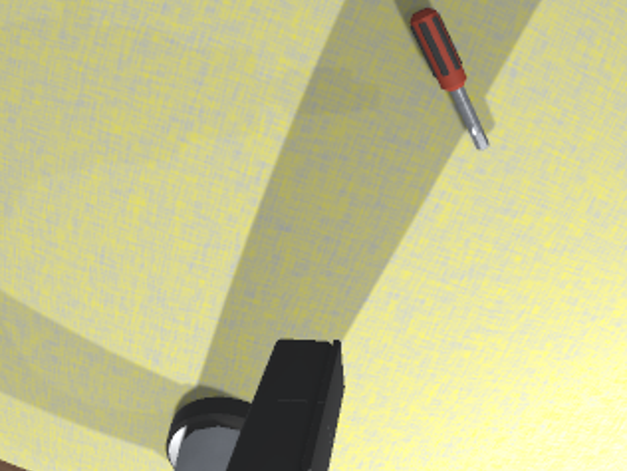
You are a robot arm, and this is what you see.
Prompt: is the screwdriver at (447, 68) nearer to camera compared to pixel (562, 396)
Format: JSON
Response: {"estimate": true}

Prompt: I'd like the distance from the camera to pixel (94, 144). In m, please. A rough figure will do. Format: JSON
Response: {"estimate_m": 0.30}

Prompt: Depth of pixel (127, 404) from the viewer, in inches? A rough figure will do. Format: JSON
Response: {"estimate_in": 15}

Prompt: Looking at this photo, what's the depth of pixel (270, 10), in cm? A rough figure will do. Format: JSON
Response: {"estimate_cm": 27}

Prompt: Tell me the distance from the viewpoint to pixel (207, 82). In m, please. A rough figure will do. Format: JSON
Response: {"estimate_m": 0.29}

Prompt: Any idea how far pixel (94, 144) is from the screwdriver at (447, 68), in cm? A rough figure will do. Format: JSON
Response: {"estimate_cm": 20}

